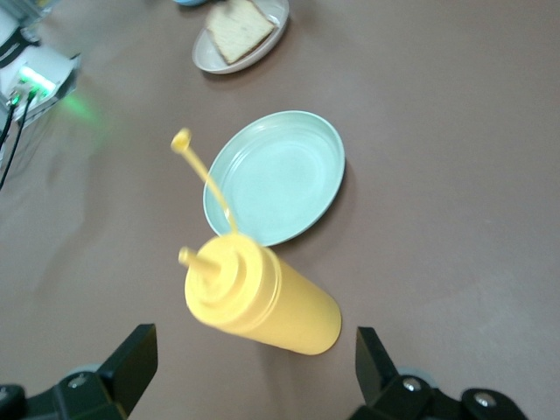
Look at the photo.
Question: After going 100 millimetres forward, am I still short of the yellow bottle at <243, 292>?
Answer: no

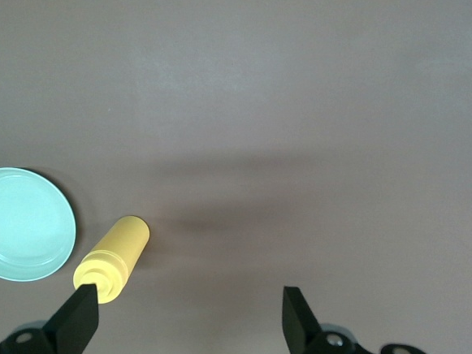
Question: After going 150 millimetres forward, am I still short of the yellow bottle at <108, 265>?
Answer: yes

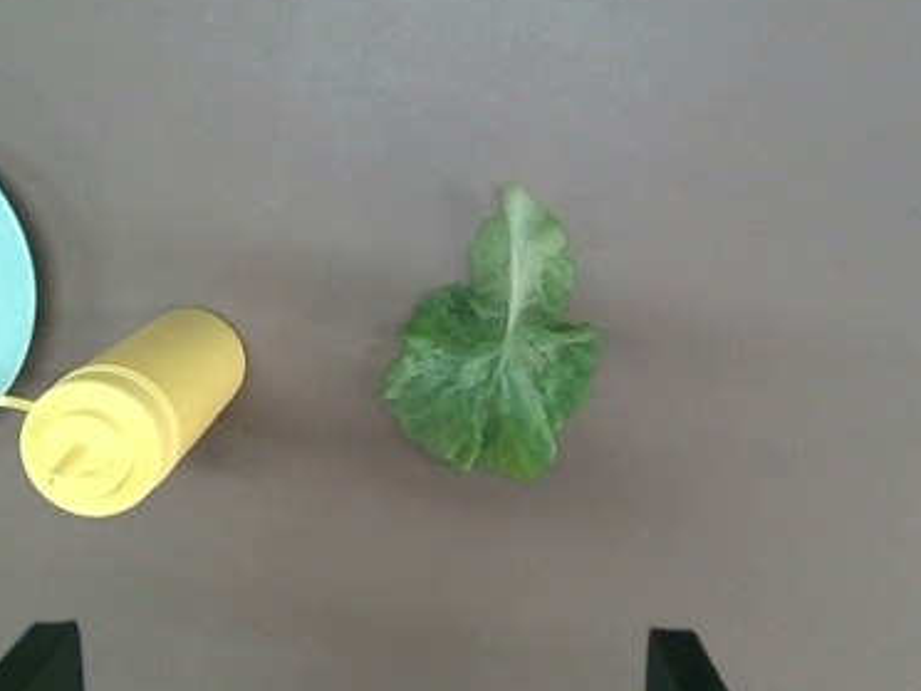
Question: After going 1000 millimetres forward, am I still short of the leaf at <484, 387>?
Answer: no

